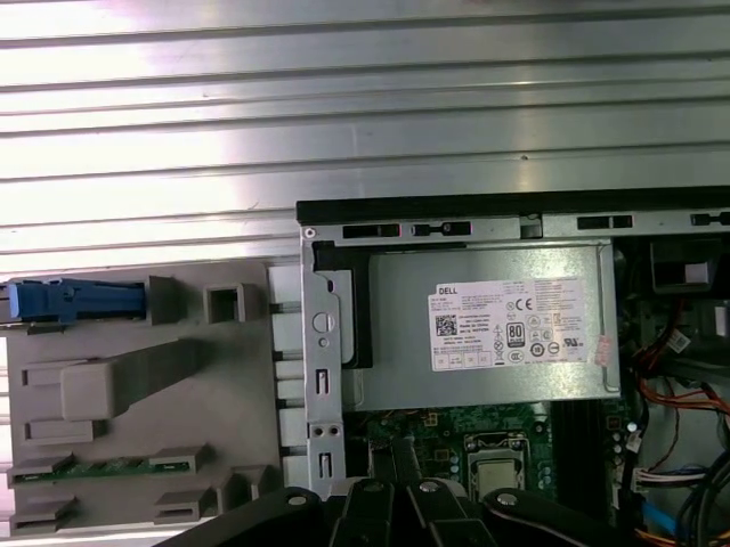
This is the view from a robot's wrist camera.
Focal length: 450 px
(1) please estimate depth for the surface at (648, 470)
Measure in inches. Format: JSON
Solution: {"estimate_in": 13.5}
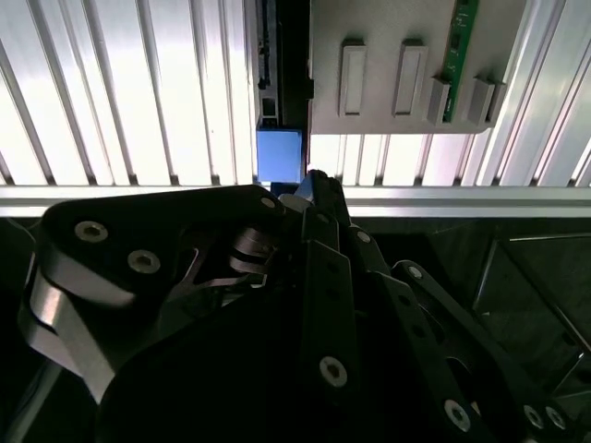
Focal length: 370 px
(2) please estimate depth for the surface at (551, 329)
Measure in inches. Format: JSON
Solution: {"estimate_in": 59.3}
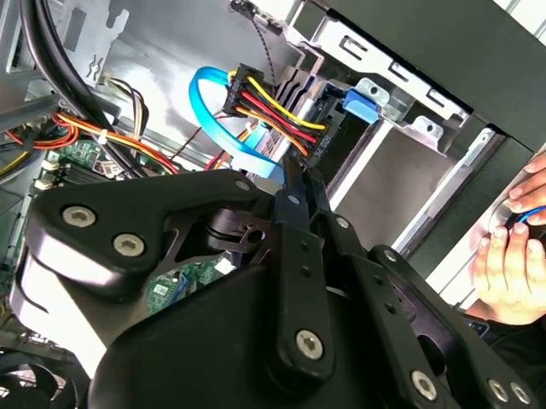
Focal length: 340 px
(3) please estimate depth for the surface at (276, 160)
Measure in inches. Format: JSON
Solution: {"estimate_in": 7.1}
